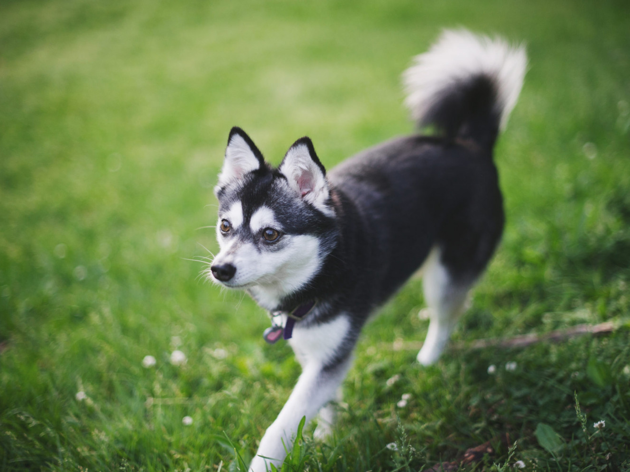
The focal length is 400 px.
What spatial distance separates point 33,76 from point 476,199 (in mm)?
9995

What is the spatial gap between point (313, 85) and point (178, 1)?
7.53m

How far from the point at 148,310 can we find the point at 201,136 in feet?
12.0

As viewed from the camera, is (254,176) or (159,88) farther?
(159,88)

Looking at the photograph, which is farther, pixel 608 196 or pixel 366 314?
pixel 608 196

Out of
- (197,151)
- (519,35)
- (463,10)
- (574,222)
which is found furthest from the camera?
(463,10)

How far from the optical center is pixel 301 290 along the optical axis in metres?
2.07

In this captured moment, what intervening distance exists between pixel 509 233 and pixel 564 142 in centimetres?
187

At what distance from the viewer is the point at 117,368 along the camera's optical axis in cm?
284

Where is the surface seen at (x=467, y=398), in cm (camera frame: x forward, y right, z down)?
(232, 89, 95)

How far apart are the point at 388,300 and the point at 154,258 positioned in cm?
258

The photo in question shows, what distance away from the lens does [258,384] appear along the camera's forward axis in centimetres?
257

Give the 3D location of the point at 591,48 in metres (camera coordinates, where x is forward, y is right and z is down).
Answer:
(6.95, 4.90, -3.34)

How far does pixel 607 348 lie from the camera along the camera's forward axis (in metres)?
2.25

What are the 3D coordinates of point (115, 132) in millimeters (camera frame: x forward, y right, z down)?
(6750, -3280, -1705)

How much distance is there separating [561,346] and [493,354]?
40 cm

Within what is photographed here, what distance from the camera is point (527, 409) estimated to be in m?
2.14

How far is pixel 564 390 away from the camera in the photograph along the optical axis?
2106 millimetres

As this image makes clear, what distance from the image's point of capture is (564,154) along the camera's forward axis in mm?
4393

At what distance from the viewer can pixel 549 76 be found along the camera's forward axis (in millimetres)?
6208

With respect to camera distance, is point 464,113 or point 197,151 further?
point 197,151

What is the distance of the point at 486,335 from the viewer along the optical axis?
9.30 ft

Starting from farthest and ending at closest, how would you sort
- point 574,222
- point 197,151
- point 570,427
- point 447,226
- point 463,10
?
1. point 463,10
2. point 197,151
3. point 574,222
4. point 447,226
5. point 570,427
